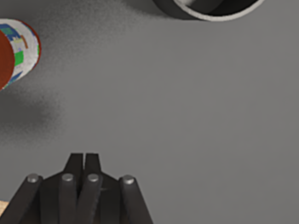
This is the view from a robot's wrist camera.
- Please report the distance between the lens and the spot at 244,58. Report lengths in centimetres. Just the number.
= 36.3
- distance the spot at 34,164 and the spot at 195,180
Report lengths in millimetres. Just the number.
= 189
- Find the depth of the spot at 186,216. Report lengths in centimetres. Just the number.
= 41.0
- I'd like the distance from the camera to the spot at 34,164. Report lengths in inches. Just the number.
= 14.5
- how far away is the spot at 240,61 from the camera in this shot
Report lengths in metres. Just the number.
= 0.364
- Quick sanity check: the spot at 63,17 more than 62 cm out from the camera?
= no
